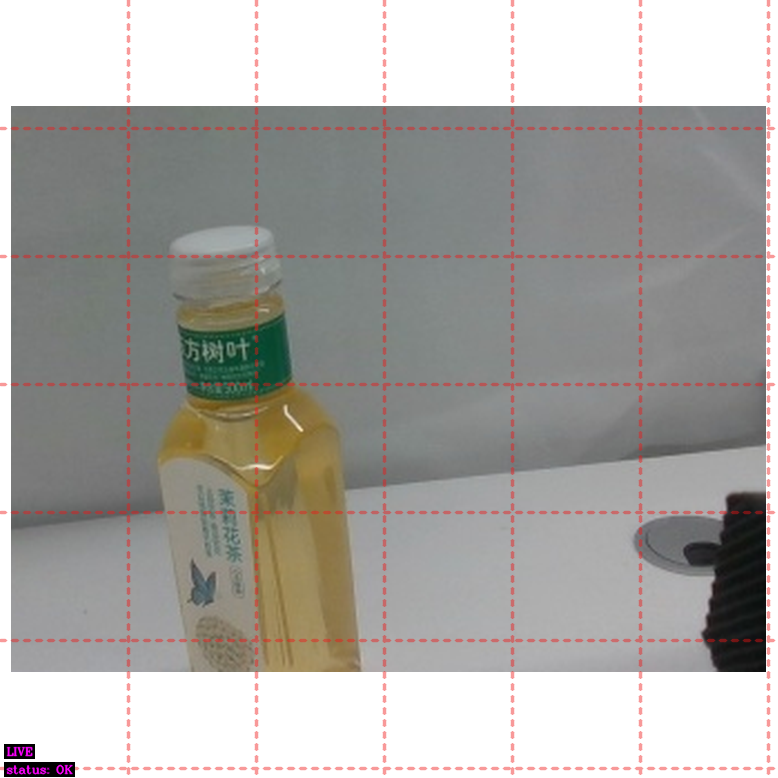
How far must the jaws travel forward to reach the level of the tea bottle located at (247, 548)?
20.8 cm.

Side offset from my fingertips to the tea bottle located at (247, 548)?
Left 1.1 cm.

